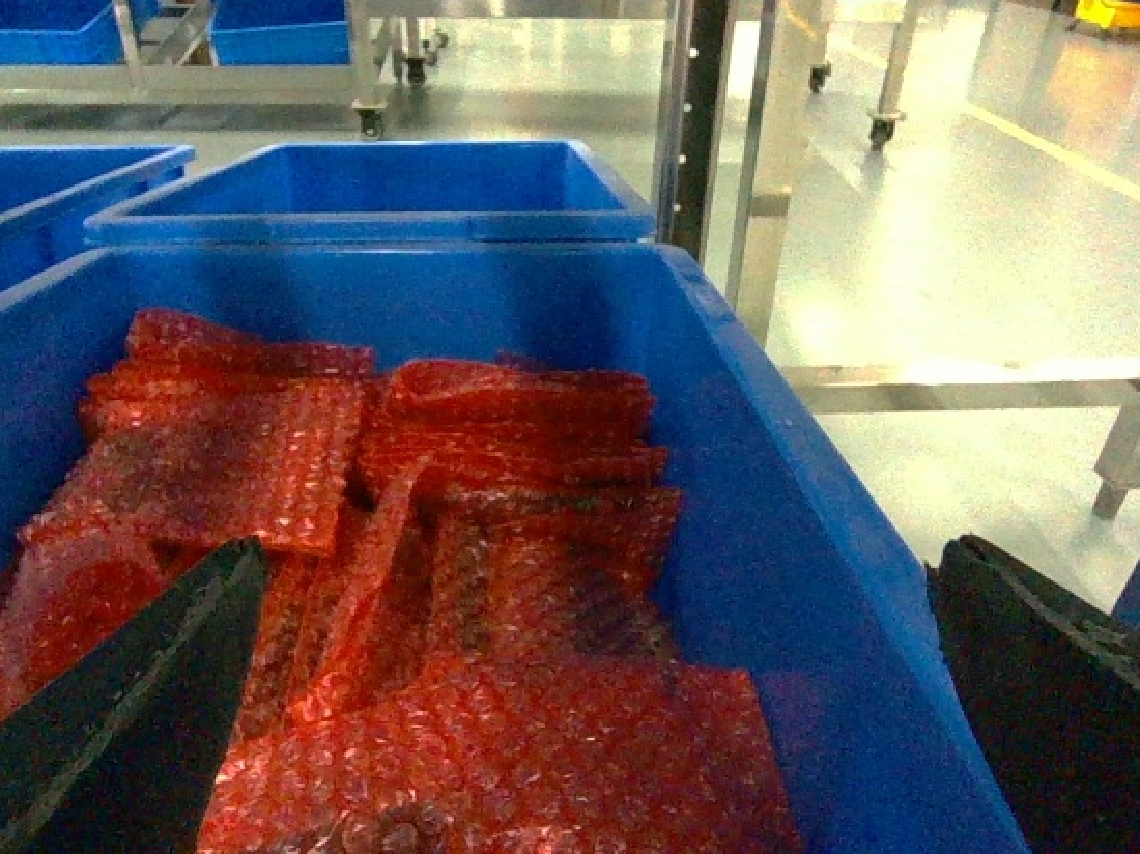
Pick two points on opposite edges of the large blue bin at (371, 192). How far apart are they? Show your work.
Real size ≈ 34.8 cm
Endpoints: (147, 194), (632, 190)
Apparent size = sqrt((632 - 147)^2 + (194 - 190)^2) = 485 px
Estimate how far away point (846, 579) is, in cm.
20.0
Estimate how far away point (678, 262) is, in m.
0.458
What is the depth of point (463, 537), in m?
0.373
